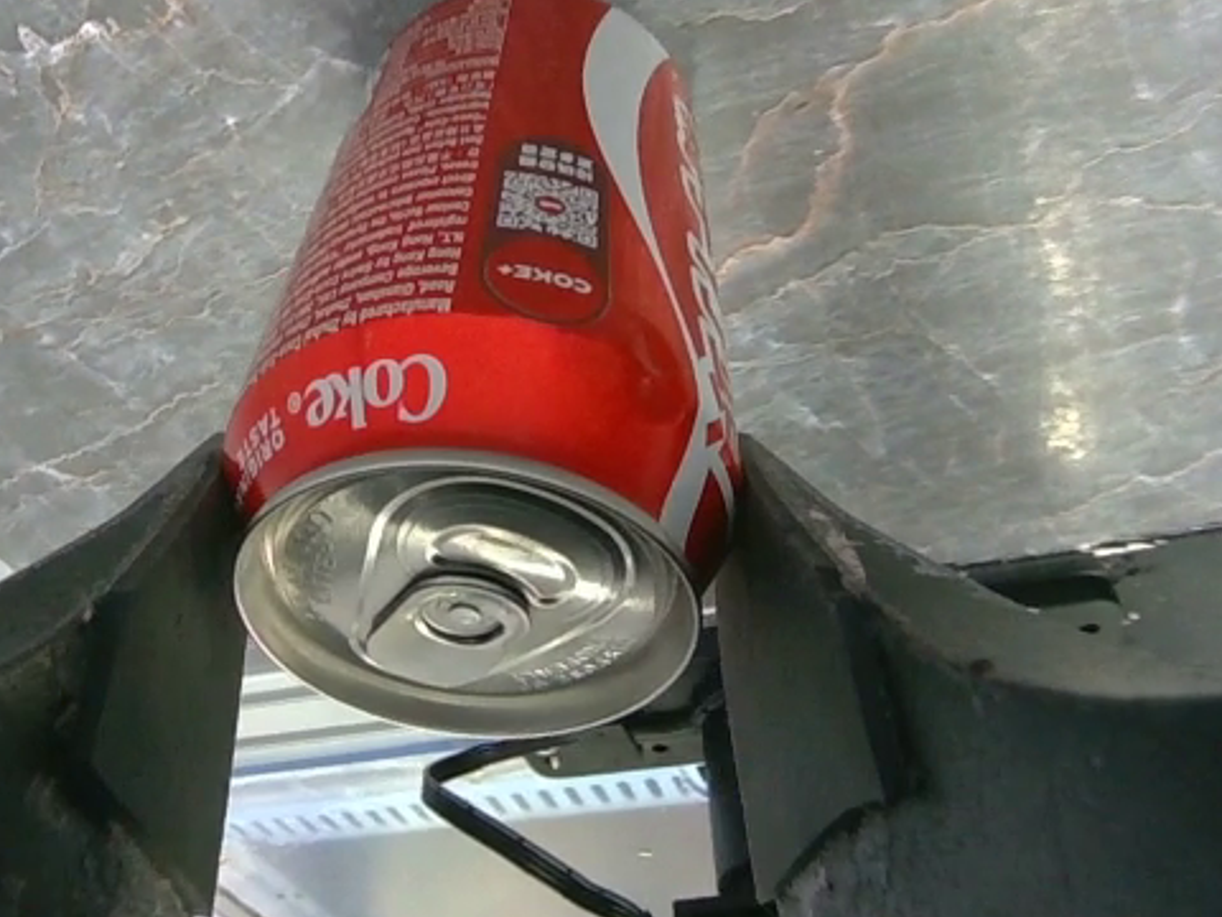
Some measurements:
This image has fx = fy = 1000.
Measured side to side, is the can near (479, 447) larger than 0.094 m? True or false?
false
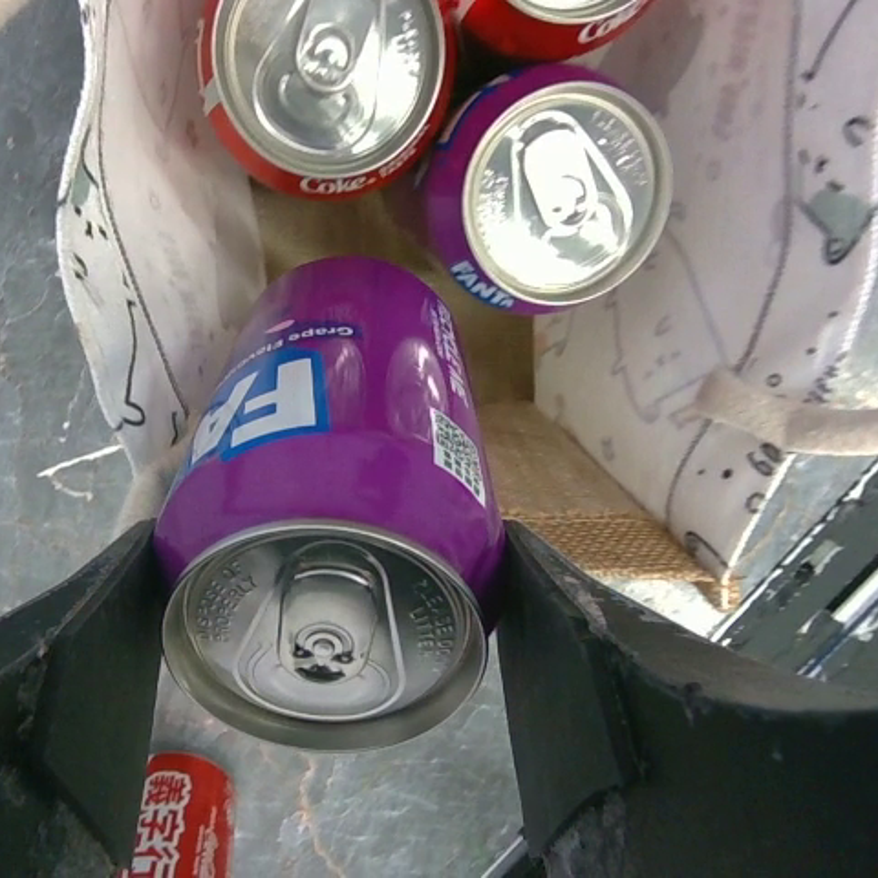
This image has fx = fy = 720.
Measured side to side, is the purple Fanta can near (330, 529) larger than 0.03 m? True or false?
true
